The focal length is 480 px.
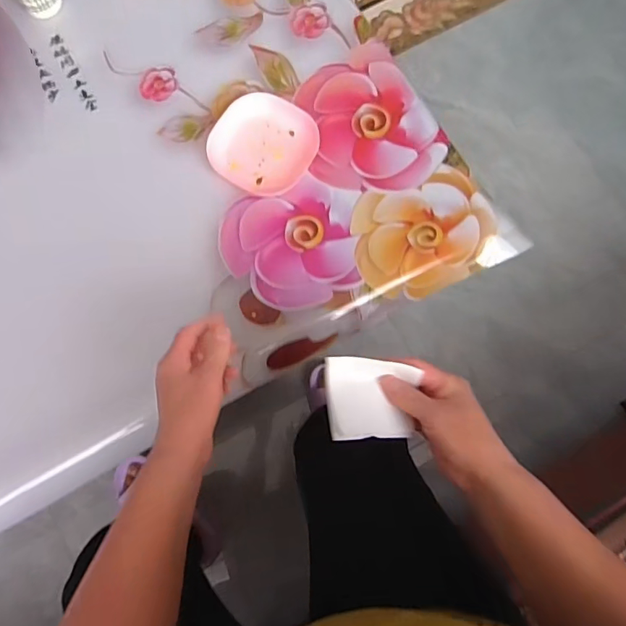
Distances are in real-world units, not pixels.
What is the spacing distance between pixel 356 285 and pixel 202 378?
25.6cm

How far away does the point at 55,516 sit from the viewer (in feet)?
2.89

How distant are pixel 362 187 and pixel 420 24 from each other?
0.83 meters

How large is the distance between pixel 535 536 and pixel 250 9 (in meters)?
0.72

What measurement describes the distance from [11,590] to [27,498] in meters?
0.52

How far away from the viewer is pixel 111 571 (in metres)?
0.31

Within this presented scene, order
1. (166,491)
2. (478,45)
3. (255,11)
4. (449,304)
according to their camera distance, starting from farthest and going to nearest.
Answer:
(478,45) → (449,304) → (255,11) → (166,491)

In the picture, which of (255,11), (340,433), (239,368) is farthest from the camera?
(255,11)

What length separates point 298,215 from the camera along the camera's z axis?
608 millimetres

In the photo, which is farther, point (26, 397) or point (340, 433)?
point (26, 397)

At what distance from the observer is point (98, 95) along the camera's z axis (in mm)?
637

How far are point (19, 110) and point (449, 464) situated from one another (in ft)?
2.21

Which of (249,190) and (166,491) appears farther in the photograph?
(249,190)

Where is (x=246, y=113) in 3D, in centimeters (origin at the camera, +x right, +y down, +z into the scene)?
(-8.8, -25.1, 62.3)

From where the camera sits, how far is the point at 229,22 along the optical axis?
2.213ft

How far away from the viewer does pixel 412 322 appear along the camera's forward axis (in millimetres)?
1015

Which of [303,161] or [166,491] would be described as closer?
[166,491]

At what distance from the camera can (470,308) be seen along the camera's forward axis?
3.394 ft

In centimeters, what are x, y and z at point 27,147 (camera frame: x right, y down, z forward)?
(-37.9, -21.5, 62.5)

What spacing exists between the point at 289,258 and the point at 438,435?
0.29 m

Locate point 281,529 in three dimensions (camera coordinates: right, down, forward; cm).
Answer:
(-5.6, 36.6, 77.7)

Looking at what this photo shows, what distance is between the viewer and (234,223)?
0.60m

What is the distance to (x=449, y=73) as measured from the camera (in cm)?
117.4
